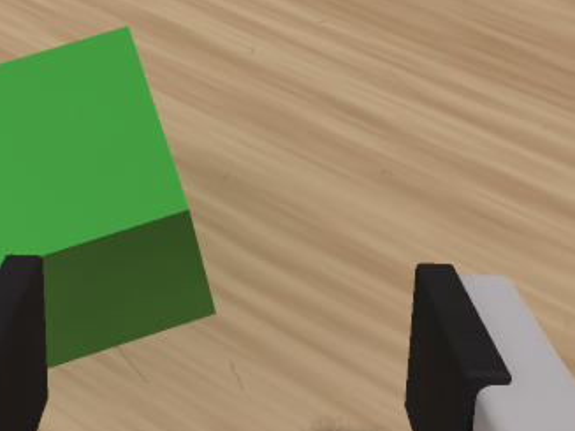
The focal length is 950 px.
Figure out whether the spot at (x=37, y=69) or the spot at (x=472, y=81) is nearer the camera.
That would be the spot at (x=37, y=69).
Figure out whether the spot at (x=157, y=62) or the cube near (x=64, y=190) is nearer the camera.
That would be the cube near (x=64, y=190).
Figure out whether the spot at (x=106, y=252) or the spot at (x=366, y=29) is nearer the camera.
That would be the spot at (x=106, y=252).
what depth is the spot at (x=174, y=224) at
About 179 mm from the camera.
what is distance between the cube near (x=64, y=190) and the spot at (x=157, y=62)
Around 84 mm.
